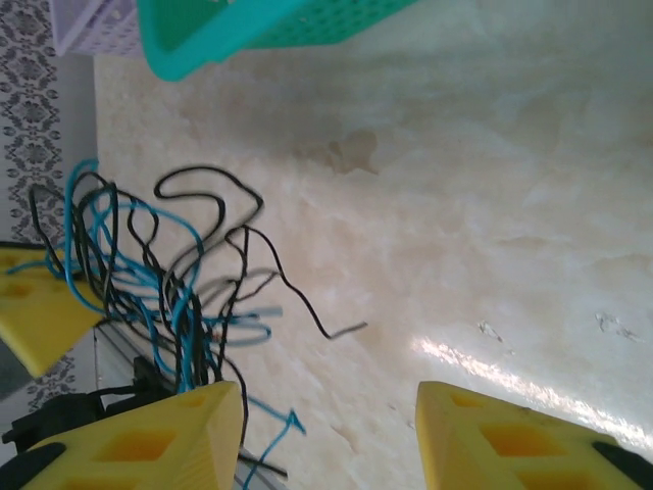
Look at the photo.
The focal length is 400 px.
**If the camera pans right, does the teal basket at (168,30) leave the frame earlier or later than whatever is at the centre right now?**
earlier

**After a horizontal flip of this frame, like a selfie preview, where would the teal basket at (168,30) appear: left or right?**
right

